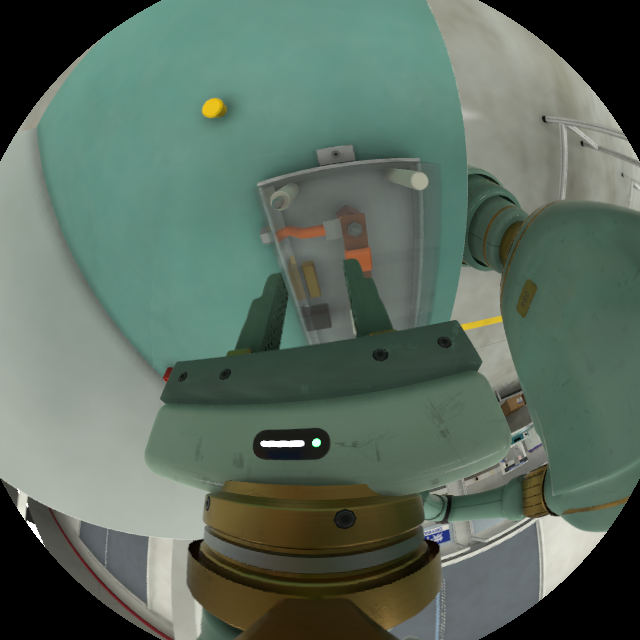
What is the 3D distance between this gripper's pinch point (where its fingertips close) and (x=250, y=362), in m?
0.10

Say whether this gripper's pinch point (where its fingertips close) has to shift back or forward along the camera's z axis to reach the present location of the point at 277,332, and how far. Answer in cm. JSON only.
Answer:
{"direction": "back", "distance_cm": 3.1}

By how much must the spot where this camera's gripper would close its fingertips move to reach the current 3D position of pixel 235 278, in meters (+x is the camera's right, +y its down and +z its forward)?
(-0.115, -0.029, 0.133)

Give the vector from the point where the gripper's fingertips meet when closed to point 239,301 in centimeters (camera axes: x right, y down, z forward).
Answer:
(-11.8, 0.2, 16.0)

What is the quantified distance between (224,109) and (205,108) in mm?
22

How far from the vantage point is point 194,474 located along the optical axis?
0.130ft

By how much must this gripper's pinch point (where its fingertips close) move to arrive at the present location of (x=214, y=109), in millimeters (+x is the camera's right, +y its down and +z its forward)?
(-102, -182, -28)

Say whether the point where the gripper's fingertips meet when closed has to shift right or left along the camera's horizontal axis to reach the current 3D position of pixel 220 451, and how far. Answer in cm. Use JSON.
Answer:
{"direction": "left", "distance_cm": 2.2}

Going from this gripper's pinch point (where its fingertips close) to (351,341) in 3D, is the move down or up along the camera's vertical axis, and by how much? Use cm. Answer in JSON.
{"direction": "down", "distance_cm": 3.6}

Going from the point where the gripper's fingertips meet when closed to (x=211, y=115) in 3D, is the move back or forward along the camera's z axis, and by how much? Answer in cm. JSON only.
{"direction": "back", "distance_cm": 2.4}

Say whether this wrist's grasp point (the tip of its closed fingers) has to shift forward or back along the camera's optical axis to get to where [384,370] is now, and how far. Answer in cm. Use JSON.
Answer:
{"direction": "back", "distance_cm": 9.4}

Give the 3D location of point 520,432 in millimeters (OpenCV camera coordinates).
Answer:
(2572, 1443, 1620)

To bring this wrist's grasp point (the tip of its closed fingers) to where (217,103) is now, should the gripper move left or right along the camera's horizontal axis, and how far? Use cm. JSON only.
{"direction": "left", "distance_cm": 9.8}

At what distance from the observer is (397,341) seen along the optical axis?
6.2 centimetres

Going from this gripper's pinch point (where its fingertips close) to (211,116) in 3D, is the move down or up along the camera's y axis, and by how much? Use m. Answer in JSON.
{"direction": "up", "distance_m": 0.177}

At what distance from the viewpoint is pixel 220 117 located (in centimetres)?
14.2

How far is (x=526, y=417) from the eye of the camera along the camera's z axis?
2122 mm

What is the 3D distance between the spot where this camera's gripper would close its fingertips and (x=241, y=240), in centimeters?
15.3

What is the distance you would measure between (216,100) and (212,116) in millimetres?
19

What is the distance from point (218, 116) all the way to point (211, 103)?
0.070ft
